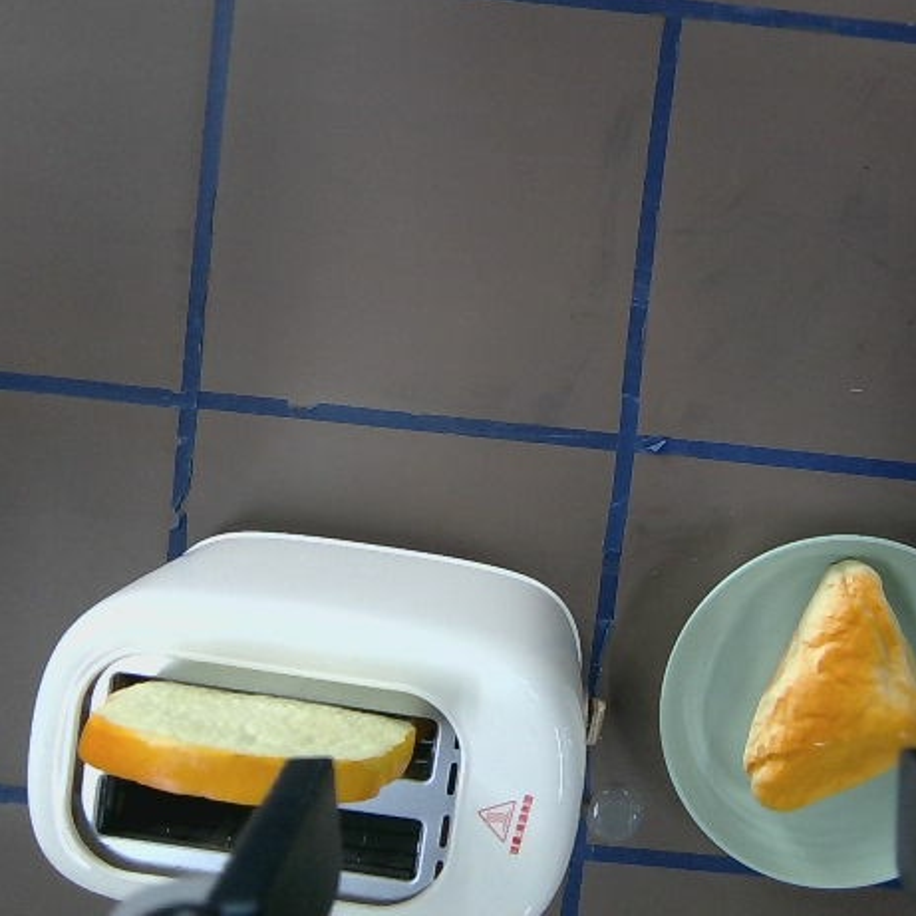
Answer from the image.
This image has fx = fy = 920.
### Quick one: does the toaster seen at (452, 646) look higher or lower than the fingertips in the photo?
Higher.

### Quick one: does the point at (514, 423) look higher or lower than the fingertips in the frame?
Higher.

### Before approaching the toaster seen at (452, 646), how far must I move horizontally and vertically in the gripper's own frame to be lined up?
Left 50 mm, down 45 mm.

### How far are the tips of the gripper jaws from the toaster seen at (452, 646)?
221 mm.

